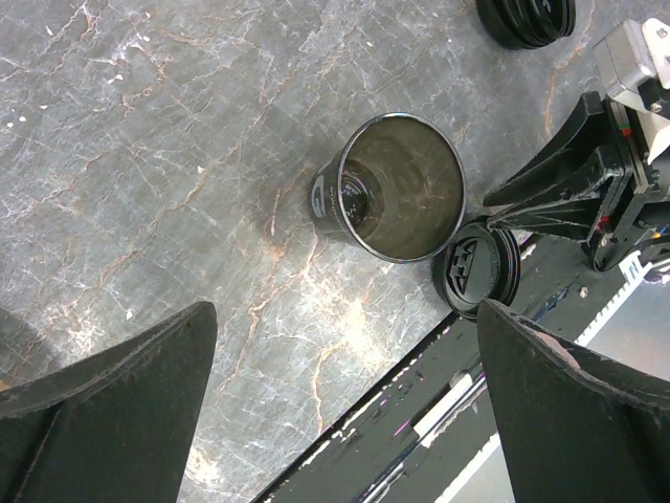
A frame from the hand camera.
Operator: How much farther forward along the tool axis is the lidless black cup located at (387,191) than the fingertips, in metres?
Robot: 0.179 metres.
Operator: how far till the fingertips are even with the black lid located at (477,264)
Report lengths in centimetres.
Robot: 15.4 centimetres.
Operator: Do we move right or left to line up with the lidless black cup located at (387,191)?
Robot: Right.
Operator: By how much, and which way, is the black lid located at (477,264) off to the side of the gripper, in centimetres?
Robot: 11.1 centimetres to the right.
